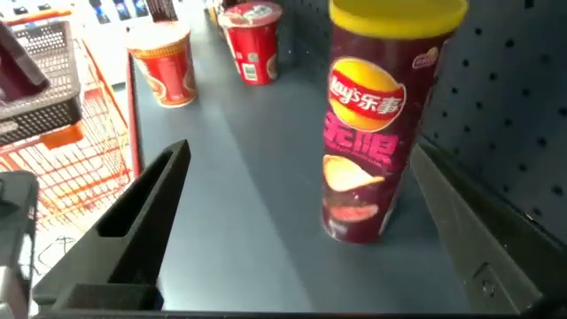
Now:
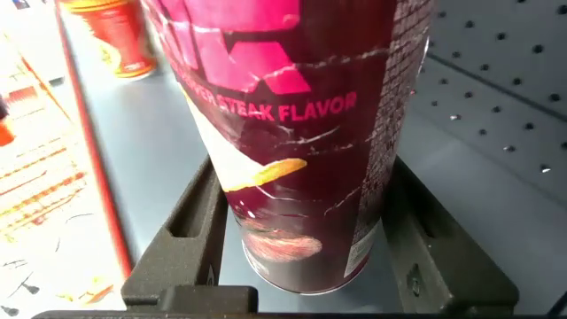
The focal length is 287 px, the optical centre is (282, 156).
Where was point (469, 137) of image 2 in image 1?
hidden
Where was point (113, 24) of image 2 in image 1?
[165, 67]
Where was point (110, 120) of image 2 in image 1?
[153, 137]
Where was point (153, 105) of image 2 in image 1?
[187, 128]
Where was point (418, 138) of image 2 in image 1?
hidden
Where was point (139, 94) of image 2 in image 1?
[178, 118]
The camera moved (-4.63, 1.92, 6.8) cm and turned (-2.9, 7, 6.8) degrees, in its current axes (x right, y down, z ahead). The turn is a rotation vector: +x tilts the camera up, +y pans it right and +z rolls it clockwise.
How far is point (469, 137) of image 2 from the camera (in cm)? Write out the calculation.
Match in image 1: hidden, so can't triangulate
Depth by eye ≈ 25.6 cm
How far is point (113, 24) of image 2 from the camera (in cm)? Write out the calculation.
Match in image 1: (165, 67)
Lens distortion: small
Corrected for the turn = (165, 67) rotated by (2.9, -7, -6.8) degrees = (108, 63)
Shift in y = 63 - 24 = 39 px
Pixels from centre = 63 - 156 = -93 px
Depth = (focal length * move down - pixels from centre * move ahead) / shift = (287 * 1.92 - (-93) * 6.8) / 39 = (551.04 - (-632.4)) / 39 = 1183.44 / 39 = 30.3 cm
